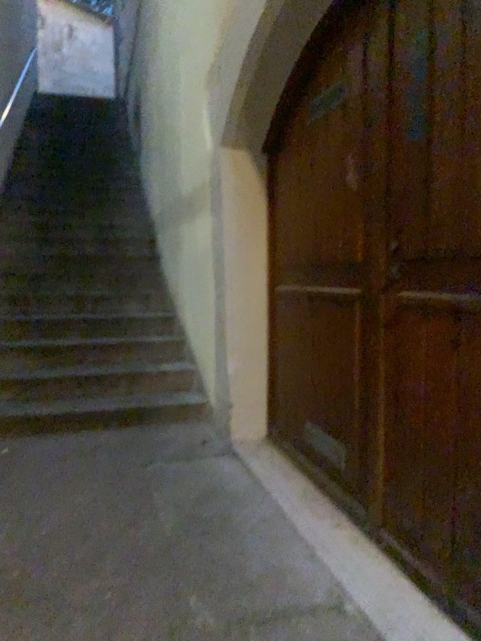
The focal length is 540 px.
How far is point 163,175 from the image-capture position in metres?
4.99

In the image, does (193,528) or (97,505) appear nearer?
(193,528)

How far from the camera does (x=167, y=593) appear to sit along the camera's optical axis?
5.51 ft

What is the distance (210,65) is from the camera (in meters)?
3.26

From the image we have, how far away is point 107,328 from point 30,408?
3.48 feet

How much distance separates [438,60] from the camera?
5.36 feet

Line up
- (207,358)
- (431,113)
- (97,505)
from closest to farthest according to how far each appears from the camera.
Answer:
(431,113)
(97,505)
(207,358)

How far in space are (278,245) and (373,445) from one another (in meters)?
1.41

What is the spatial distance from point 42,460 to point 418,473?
1891mm

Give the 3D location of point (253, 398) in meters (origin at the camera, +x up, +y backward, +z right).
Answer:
(-0.49, -3.10, 0.08)

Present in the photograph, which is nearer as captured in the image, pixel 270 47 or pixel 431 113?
pixel 431 113

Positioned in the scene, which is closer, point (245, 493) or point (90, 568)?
point (90, 568)

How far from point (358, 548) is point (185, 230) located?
2.72 m

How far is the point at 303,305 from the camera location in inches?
107

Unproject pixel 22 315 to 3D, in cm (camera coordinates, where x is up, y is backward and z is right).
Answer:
(-2, -426, -172)

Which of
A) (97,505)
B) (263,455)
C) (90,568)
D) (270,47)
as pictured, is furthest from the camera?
(263,455)

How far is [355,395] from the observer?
7.17ft

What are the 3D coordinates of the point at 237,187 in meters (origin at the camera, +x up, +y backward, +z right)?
(0.70, -2.98, -0.01)

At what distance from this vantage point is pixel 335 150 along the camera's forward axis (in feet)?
7.55

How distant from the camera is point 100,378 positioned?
3.73 meters

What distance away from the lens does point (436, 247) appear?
1.68m

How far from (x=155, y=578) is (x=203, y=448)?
122 centimetres

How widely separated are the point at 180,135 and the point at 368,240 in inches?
102
